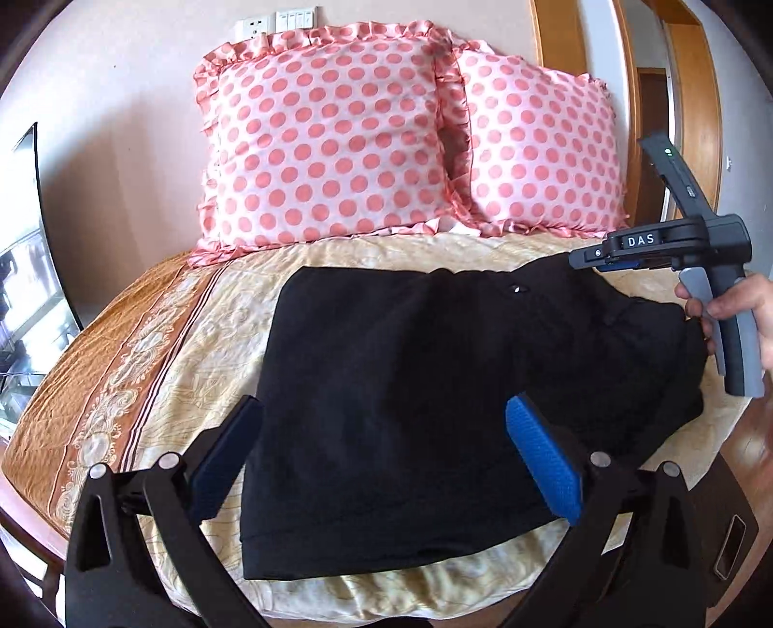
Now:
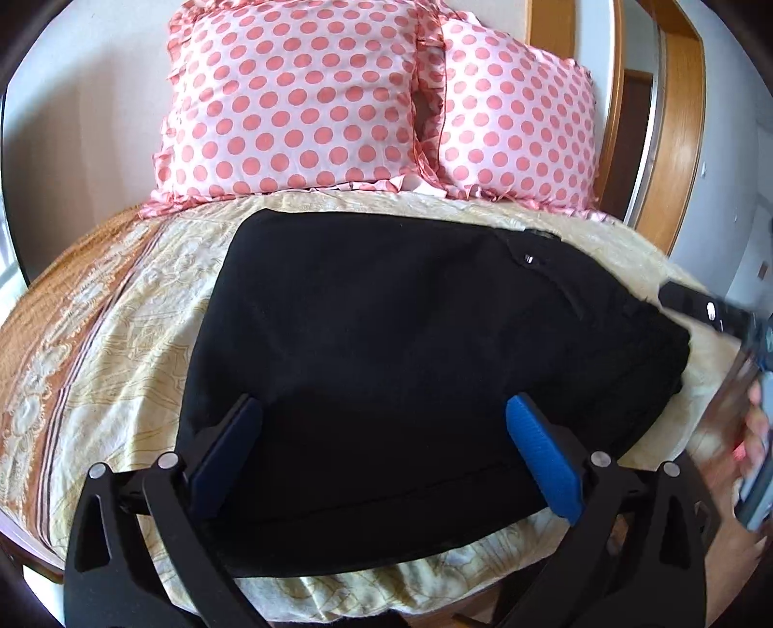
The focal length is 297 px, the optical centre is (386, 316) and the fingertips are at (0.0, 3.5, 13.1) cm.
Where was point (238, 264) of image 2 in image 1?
[288, 320]
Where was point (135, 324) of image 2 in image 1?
[199, 375]
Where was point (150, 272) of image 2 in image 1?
[208, 325]
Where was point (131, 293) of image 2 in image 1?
[192, 346]
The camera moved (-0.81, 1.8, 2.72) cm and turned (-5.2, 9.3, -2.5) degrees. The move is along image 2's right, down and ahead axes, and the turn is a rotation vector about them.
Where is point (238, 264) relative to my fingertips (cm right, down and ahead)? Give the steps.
In image 1: (288, 320)
Lens distortion: too large to triangulate
Depth ≈ 17.0 cm
Right of the camera ≈ -9.3 cm
Down from the camera ≈ -3.3 cm
From the fingertips = (right, down, depth) − fingertips = (-9.3, -3.3, 17.0) − (0.0, 3.5, 13.1) = (-9.3, -6.8, 3.9) cm
Would the fingertips close on that exact spot? no
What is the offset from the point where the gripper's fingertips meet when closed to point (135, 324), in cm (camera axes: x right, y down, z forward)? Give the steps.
In image 1: (199, 375)
Lens distortion: too large to triangulate
Depth ≈ 15.6 cm
Right of the camera ≈ -18.0 cm
Down from the camera ≈ 0.6 cm
From the fingertips = (right, down, depth) − fingertips = (-18.0, 0.6, 15.6) − (0.0, 3.5, 13.1) = (-18.0, -2.9, 2.5) cm
Would the fingertips close on that exact spot? no
